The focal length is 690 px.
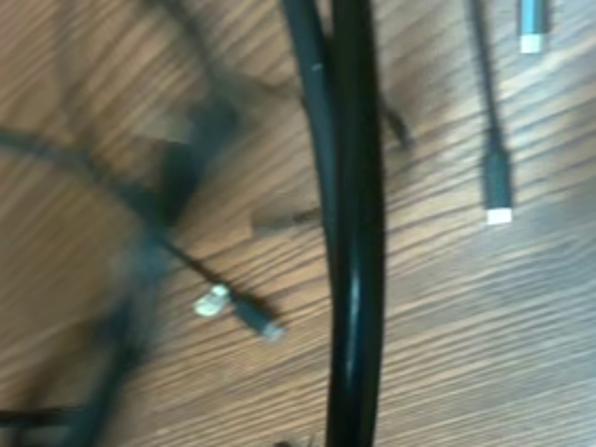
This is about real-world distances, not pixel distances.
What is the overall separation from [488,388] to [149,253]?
19.0cm

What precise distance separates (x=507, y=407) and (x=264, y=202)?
152 millimetres

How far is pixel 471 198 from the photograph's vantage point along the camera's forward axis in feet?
0.97

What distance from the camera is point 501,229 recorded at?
0.966ft

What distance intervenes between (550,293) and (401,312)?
69 mm

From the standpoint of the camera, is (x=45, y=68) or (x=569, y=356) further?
(x=45, y=68)

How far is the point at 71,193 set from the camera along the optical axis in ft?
1.28

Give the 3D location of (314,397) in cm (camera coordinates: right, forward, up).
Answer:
(1.0, 35.7, -9.0)

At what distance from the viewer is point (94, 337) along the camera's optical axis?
41.1 cm

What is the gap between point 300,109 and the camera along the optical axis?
32.1 cm

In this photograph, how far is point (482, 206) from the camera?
0.29 m

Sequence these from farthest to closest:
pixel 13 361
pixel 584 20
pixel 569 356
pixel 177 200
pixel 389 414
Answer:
pixel 13 361, pixel 177 200, pixel 389 414, pixel 569 356, pixel 584 20

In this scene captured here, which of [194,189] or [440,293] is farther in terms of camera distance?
[194,189]

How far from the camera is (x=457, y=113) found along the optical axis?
29.0 cm

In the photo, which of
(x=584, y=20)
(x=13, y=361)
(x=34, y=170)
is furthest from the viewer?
(x=13, y=361)

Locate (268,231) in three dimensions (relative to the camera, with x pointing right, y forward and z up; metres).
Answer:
(-0.014, 0.344, -0.004)

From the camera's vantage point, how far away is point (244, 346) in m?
0.37

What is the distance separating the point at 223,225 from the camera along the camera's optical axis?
1.162 ft

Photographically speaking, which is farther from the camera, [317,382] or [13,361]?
[13,361]

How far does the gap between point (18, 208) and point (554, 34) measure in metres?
0.31

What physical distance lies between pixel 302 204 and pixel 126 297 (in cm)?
12.5

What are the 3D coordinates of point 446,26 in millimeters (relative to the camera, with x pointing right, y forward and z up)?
(62, 284, 82)

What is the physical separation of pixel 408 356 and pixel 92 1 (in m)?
0.24
